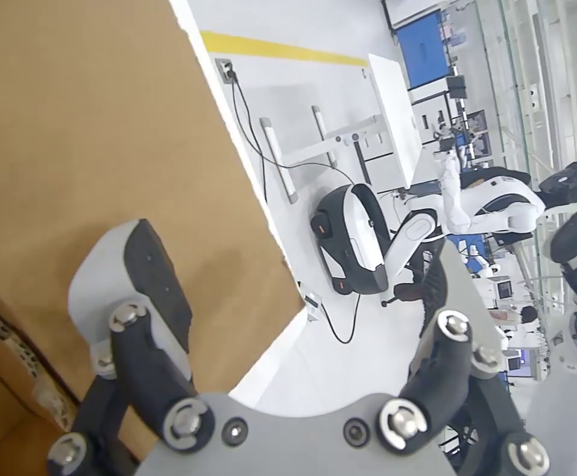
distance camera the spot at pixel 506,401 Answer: 0.07 meters
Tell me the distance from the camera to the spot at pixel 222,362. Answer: 0.15 meters
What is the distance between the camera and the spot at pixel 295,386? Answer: 1.47 meters
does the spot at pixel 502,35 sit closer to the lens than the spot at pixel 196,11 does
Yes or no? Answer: no
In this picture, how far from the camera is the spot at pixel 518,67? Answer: 4.69 meters
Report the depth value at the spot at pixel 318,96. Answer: 2.24 meters
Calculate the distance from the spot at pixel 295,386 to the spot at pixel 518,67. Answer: 6.43 meters
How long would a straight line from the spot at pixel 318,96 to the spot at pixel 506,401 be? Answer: 2.47 meters
